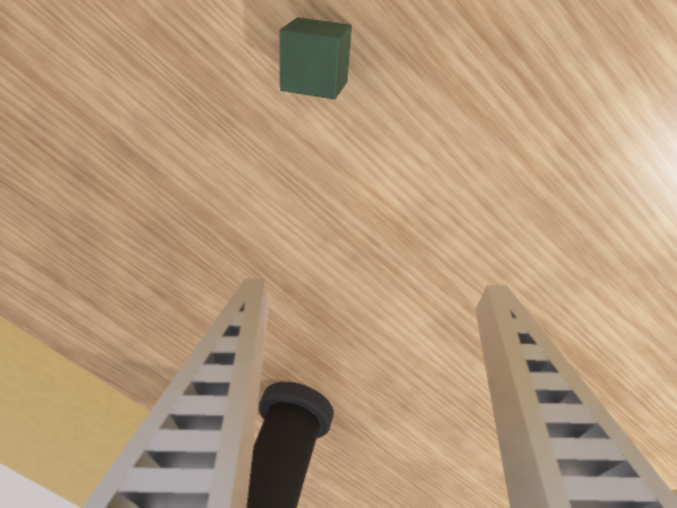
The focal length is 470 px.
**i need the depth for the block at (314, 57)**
10.9 in.

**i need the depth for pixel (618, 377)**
16.5 in.

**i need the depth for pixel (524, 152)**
12.5 in.

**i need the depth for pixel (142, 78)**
13.9 in.

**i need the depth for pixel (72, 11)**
13.1 in.

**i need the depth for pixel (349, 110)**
12.9 in.

